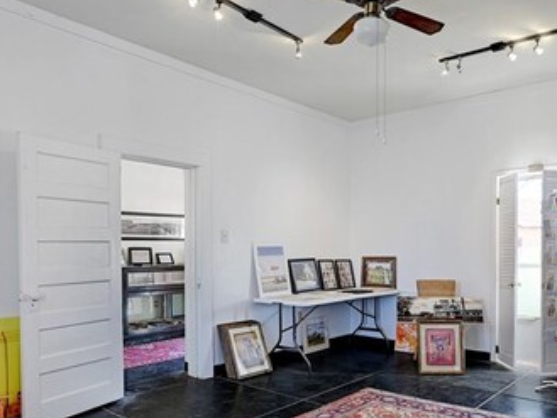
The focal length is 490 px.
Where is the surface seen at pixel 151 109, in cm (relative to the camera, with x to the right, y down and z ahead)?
(-115, -91, 483)

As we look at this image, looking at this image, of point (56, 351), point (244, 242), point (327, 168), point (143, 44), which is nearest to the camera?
point (56, 351)

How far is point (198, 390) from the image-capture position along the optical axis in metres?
4.56

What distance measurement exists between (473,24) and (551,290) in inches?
101

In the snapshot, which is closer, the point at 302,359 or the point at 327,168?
the point at 302,359

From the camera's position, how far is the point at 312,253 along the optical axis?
6.39m

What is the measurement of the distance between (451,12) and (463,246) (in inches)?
115

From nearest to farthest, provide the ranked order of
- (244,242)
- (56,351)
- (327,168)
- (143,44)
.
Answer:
1. (56,351)
2. (143,44)
3. (244,242)
4. (327,168)

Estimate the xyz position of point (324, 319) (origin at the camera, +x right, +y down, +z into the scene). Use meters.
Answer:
(0.62, 1.46, 6.33)

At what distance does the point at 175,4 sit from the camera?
392 centimetres

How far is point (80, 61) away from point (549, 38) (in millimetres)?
3958

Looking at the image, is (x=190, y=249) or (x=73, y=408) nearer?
(x=73, y=408)

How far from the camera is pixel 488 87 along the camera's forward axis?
18.0ft

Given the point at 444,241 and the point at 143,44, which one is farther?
the point at 444,241

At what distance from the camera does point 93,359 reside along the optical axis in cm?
411

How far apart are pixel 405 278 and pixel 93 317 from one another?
12.6 ft

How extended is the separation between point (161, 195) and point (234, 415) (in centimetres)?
472

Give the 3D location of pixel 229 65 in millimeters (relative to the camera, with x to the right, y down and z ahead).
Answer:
(-454, -1408, 5107)

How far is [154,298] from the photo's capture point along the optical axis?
7384 millimetres

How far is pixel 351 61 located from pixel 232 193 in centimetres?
187

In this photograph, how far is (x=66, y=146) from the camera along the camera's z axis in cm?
401

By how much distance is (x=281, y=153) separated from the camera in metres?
6.12

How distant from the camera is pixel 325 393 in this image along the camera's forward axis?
433 cm
